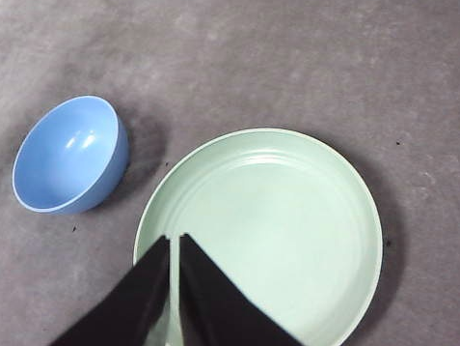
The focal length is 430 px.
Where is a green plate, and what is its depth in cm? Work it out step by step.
Position in the image: (281, 223)
Edges: (134, 249), (382, 239)
Apparent size = √((382 - 134)² + (249 - 239)²) = 248 px
Physical size ≈ 19.7 cm
Depth = focal length × physical size / apparent size = 430 × 19.7 / 248 = 34.2 cm
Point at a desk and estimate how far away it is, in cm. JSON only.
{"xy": [261, 21], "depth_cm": 48.5}
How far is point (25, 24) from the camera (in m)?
0.745
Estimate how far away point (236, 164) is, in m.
0.399
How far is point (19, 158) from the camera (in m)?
0.487
